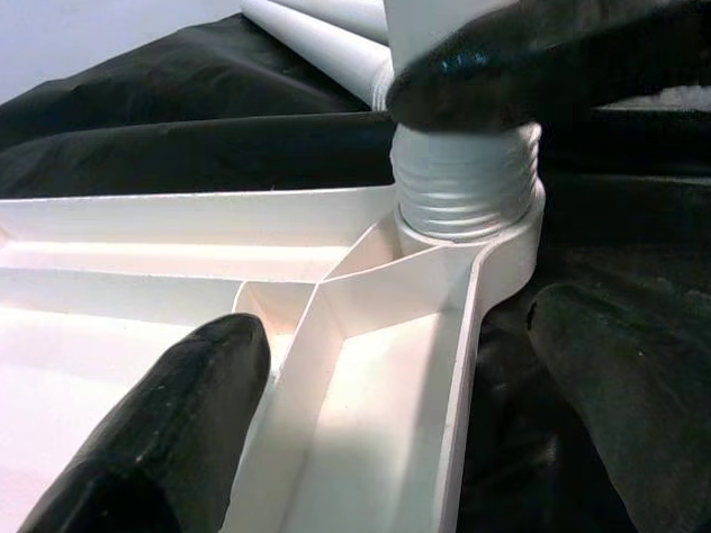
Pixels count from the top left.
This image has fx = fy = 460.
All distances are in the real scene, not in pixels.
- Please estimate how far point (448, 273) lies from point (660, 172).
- 4.1 inches
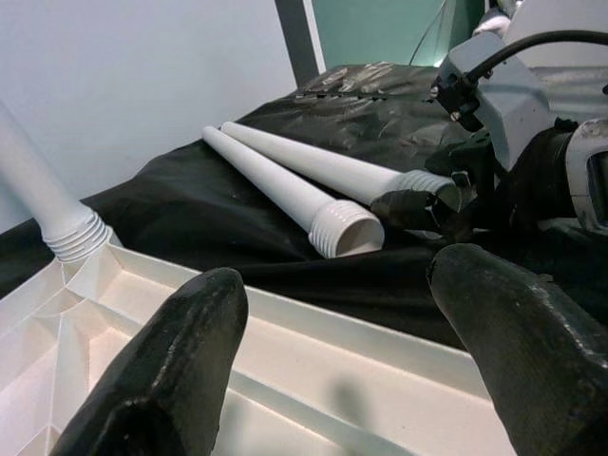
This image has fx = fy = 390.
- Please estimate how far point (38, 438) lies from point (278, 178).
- 9.8 inches
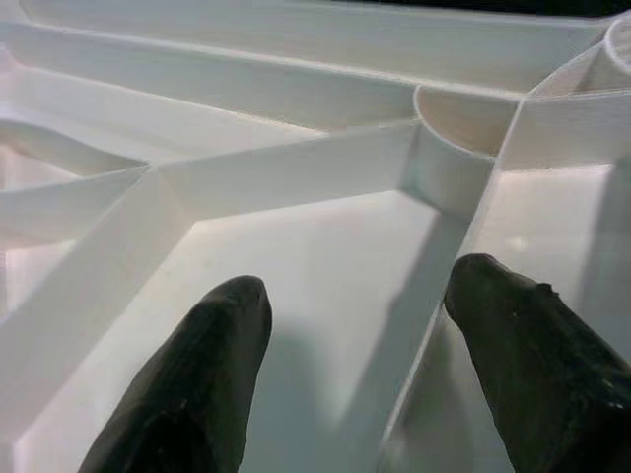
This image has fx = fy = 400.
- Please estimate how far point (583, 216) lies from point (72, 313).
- 6.9 inches
